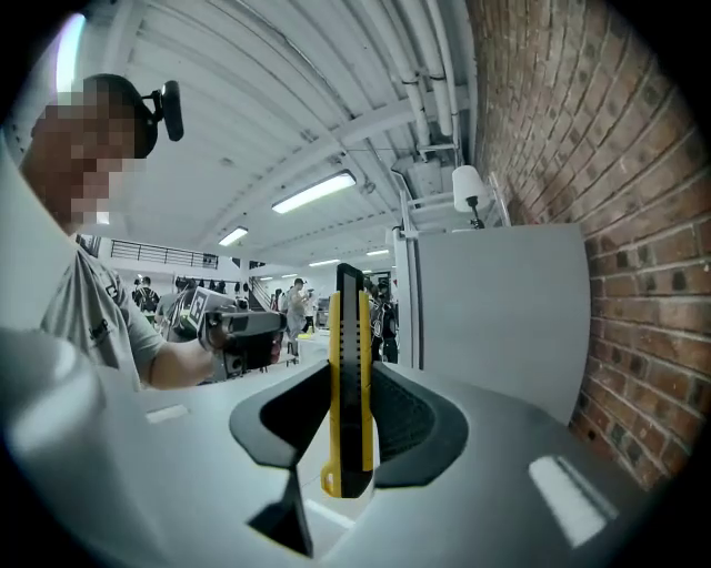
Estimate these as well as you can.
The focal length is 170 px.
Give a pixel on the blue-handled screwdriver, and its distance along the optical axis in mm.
not in this picture
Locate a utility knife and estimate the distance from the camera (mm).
(349, 377), 96 mm
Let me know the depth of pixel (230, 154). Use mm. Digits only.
1321
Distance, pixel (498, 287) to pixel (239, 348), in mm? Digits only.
546
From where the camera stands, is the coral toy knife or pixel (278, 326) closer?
not in this picture
